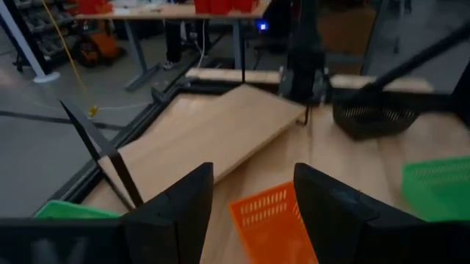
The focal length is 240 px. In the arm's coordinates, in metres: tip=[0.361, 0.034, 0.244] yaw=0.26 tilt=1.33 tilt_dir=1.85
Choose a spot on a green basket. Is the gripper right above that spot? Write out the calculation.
Green basket: pixel (436, 179)
Going straight down, the gripper lands: below the picture
Error right in the picture ≈ 0.307 m
Error up in the picture ≈ 0.202 m
Picture right, in the arm's axes = (cos(yaw), sin(yaw)) = (cos(0.26), sin(0.26)) = (0.966, 0.257)
Picture up, in the arm's axes = (-sin(yaw), cos(yaw)) = (-0.257, 0.966)
Move = error right · picture right + error up · picture up = 0.307 · (0.966, 0.257) + 0.202 · (-0.257, 0.966) = (0.245, 0.274) m
Goal = tip + move = (0.361, 0.034) + (0.245, 0.274) = (0.606, 0.308) m
Length of the move = √(0.245² + 0.274²) = 0.368 m
Lined up (within 0.02 m)? 0.368 ≥ 0.02, so no
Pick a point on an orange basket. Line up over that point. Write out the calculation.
Orange basket: pixel (272, 244)
Going straight down, the gripper lands: below the picture
Error right in the picture ≈ 0.025 m
Error up in the picture ≈ 0.108 m
Picture right, in the arm's axes = (cos(yaw), sin(yaw)) = (cos(0.26), sin(0.26)) = (0.966, 0.257)
Picture up, in the arm's axes = (-sin(yaw), cos(yaw)) = (-0.257, 0.966)
Move = error right · picture right + error up · picture up = 0.025 · (0.966, 0.257) + 0.108 · (-0.257, 0.966) = (-0.004, 0.111) m
Goal = tip + move = (0.361, 0.034) + (-0.004, 0.111) = (0.357, 0.145) m
Length of the move = √((-0.004)² + 0.111²) = 0.111 m
Lined up to begin with (within 0.02 m)? 0.111 ≥ 0.02, so no
